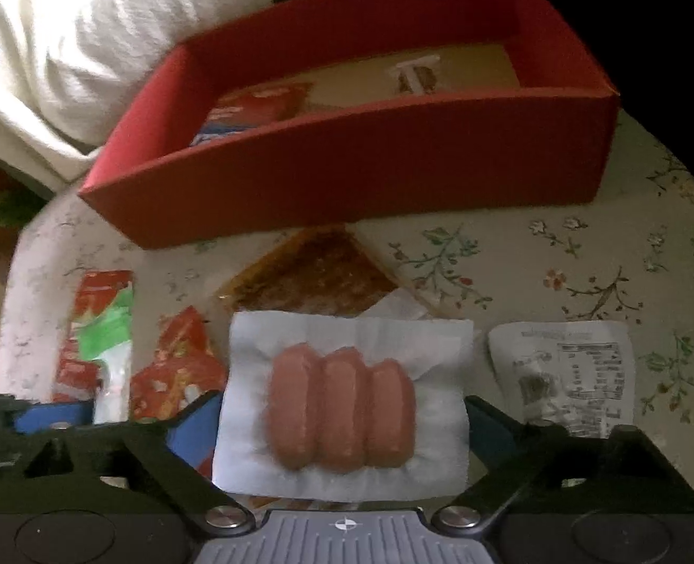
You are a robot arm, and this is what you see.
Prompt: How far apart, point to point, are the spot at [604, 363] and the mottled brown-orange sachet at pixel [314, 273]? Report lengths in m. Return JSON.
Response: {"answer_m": 0.152}

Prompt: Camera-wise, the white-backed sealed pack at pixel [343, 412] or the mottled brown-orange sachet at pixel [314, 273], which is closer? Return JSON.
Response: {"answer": "white-backed sealed pack"}

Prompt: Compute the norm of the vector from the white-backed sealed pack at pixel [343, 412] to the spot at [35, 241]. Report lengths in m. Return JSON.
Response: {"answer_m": 0.425}

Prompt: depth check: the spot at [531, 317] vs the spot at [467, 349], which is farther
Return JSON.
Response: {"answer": "spot at [531, 317]"}

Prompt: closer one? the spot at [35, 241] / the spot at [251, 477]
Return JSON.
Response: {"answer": "spot at [251, 477]"}

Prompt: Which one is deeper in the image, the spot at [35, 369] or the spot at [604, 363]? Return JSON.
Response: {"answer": "spot at [35, 369]"}

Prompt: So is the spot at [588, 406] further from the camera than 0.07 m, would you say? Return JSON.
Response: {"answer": true}

